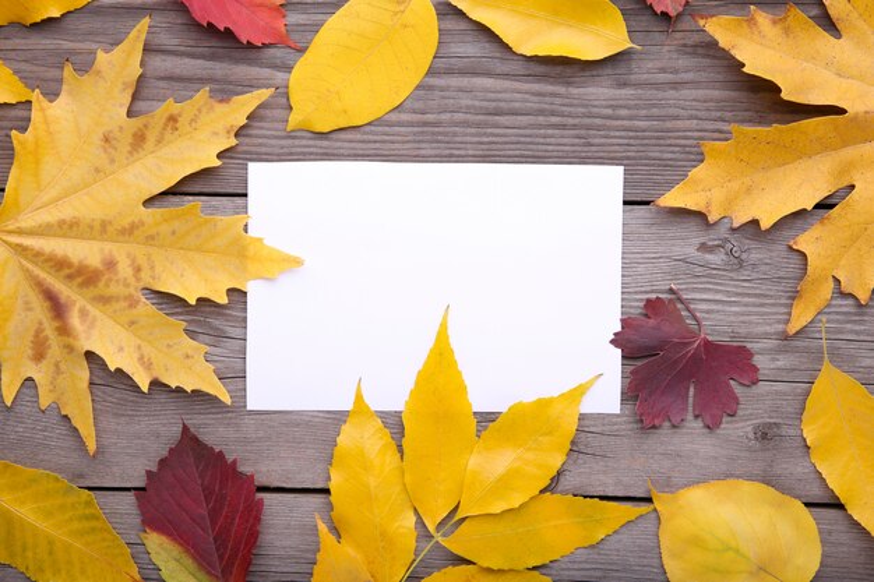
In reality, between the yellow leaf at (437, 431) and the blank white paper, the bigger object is the blank white paper.
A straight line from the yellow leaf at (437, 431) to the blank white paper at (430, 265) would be 93 mm long.
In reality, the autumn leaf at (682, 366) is 81 mm wide.
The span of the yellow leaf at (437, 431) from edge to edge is 38 mm.
